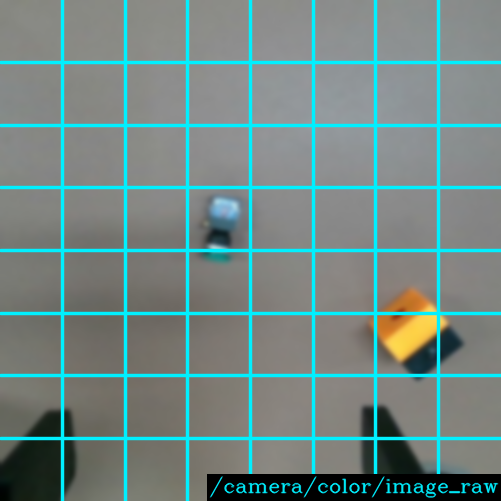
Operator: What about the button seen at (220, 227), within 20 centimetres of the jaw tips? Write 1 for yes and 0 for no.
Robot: 0
